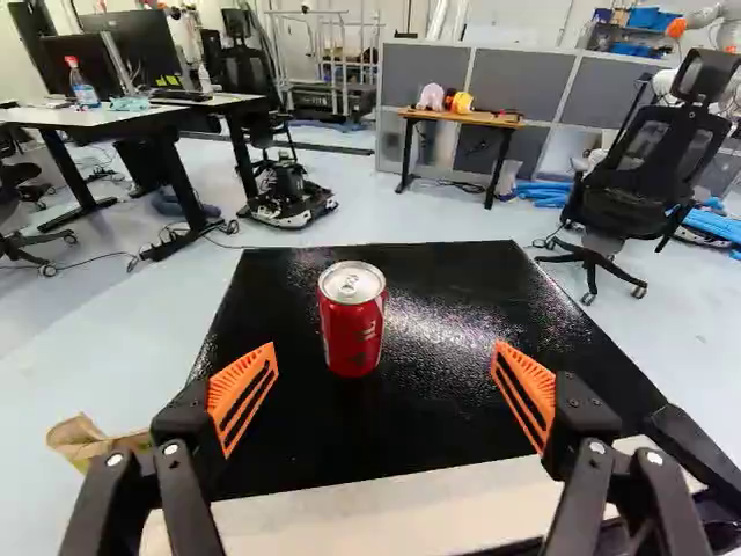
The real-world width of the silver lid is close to 55 mm.
